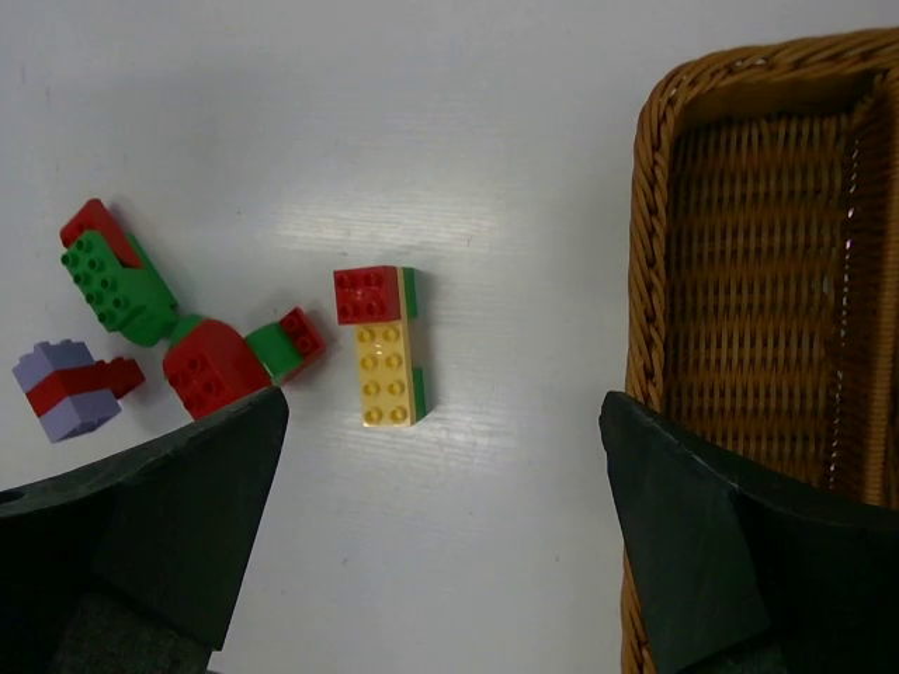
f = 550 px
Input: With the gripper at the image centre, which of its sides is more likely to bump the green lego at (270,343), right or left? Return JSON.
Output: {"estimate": "left"}
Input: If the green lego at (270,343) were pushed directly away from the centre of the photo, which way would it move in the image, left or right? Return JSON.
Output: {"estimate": "left"}
